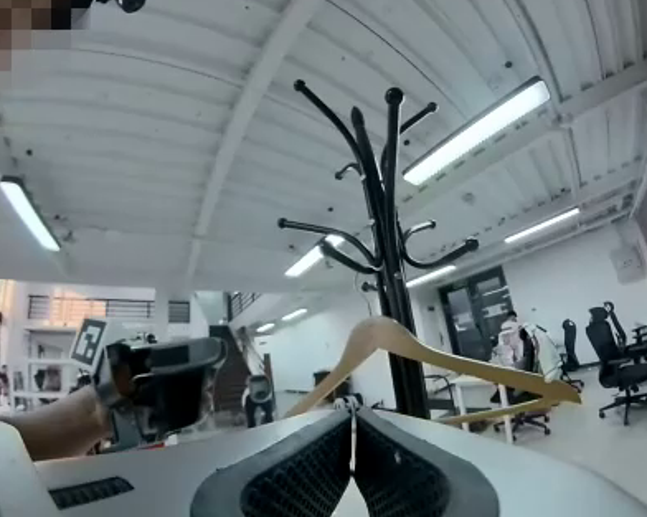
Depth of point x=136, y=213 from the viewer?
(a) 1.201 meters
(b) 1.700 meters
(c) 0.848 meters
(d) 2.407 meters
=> d
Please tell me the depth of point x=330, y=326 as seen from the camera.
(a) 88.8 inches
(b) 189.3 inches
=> b
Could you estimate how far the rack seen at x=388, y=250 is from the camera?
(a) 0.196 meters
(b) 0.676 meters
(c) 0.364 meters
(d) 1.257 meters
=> c
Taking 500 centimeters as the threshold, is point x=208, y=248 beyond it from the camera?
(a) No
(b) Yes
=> a
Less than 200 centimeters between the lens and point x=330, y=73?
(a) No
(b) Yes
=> b
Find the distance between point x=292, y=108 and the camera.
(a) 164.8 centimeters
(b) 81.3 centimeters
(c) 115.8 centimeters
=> a
